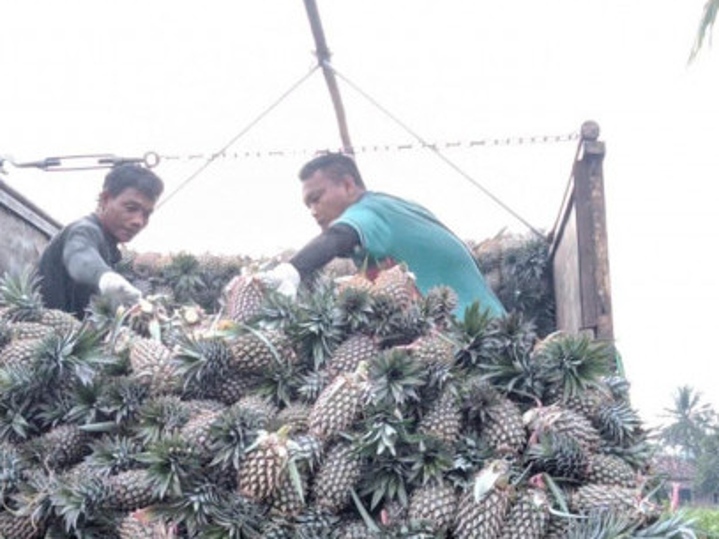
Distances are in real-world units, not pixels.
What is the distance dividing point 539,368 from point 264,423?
2.60ft

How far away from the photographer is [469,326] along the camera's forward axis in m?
2.76

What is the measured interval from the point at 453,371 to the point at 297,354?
49cm

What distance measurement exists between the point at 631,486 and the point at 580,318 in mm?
1101

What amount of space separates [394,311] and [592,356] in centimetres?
60

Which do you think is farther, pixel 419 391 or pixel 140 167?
pixel 140 167

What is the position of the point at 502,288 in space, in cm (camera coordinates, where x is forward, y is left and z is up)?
(470, -69, -9)

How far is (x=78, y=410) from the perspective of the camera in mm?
2730

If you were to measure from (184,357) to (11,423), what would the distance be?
502 millimetres

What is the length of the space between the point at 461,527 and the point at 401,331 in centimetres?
79

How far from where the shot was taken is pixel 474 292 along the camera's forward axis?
13.1 feet

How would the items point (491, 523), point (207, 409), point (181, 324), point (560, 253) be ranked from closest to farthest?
point (491, 523) < point (207, 409) < point (181, 324) < point (560, 253)

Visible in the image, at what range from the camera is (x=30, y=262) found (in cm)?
422

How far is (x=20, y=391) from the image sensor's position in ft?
9.17

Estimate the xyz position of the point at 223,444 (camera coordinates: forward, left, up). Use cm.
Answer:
(245, 34, -44)

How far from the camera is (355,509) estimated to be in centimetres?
240

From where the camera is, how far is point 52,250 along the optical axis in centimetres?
394

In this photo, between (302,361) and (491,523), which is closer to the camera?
(491,523)

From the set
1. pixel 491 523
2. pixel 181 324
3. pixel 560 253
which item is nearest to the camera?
pixel 491 523

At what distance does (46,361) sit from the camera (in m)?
2.84

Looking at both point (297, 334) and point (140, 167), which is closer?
point (297, 334)

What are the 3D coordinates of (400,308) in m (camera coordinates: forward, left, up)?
(2.94, -0.12, -0.12)

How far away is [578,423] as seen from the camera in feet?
8.36
